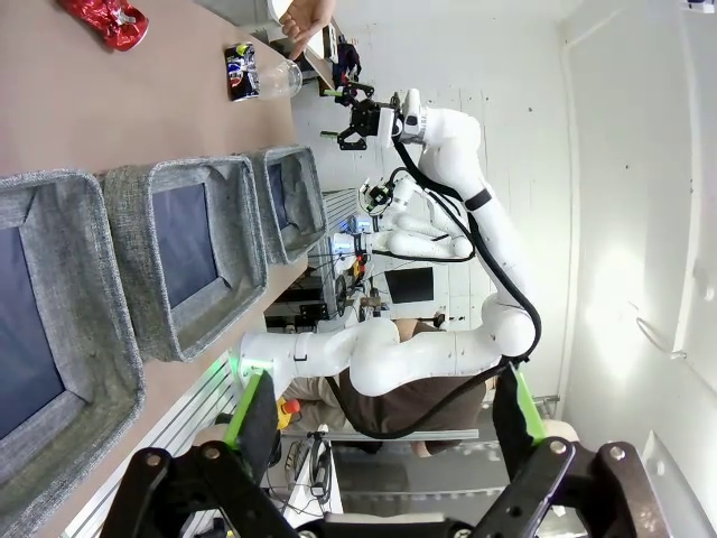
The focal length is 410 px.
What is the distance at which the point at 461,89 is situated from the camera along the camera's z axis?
3.276 meters

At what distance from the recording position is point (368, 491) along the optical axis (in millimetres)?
3105

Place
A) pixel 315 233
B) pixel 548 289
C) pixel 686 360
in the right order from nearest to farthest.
pixel 315 233 < pixel 686 360 < pixel 548 289

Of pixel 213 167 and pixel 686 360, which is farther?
pixel 686 360

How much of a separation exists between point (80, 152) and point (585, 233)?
11.956 ft

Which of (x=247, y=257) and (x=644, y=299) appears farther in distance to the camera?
(x=644, y=299)

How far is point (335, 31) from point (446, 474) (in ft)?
11.600

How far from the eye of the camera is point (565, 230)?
347.6 cm

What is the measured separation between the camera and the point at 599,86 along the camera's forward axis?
2.537m

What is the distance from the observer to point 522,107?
3.236 m

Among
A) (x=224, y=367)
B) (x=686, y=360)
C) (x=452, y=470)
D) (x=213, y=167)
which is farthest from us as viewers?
(x=452, y=470)

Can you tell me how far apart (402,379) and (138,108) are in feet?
2.425

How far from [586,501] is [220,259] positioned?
0.627m

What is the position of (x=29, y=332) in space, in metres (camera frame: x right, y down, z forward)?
(-0.294, 0.050, 0.271)

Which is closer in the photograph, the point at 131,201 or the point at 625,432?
the point at 131,201

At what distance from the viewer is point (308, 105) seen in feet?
11.792

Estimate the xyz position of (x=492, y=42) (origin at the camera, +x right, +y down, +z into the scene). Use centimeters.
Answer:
(116.3, -208.9, 309.5)

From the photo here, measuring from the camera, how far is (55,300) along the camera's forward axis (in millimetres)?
301

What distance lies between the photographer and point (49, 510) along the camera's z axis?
0.629 feet

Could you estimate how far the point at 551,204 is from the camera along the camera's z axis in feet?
11.275

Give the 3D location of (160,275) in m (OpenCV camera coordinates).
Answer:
(-0.201, -0.001, 0.372)

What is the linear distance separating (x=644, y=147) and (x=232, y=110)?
99.43 inches

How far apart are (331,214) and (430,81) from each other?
1.967m
